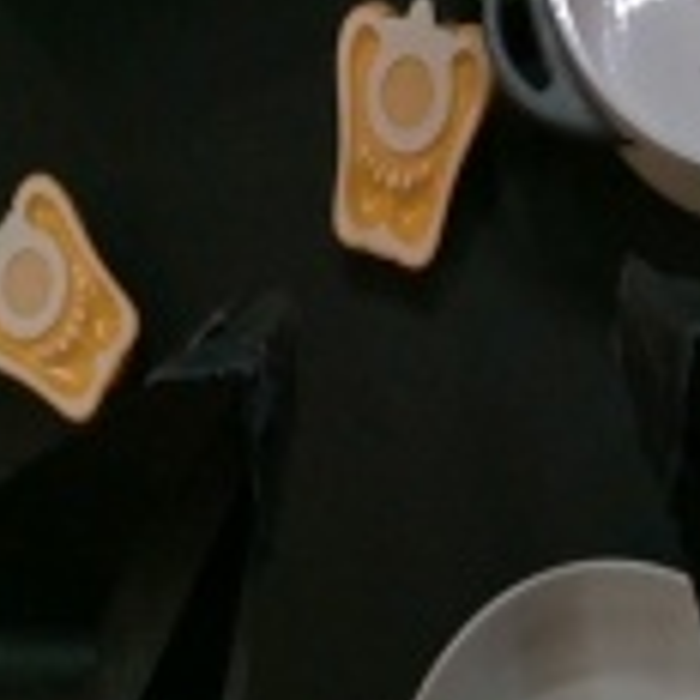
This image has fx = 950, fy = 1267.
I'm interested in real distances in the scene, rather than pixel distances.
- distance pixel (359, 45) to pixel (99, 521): 0.234 meters
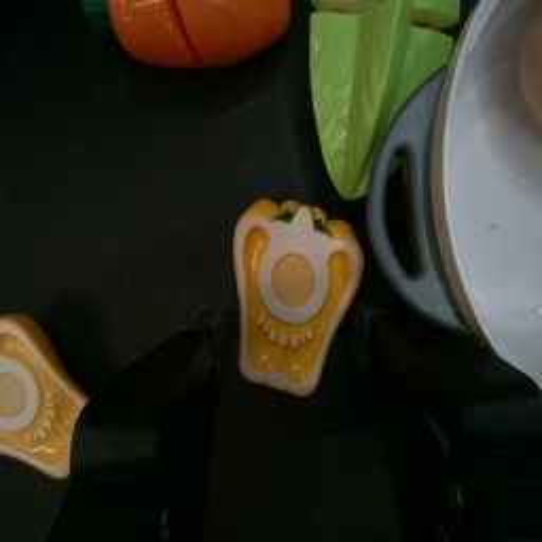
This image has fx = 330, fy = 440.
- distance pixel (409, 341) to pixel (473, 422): 0.026 meters
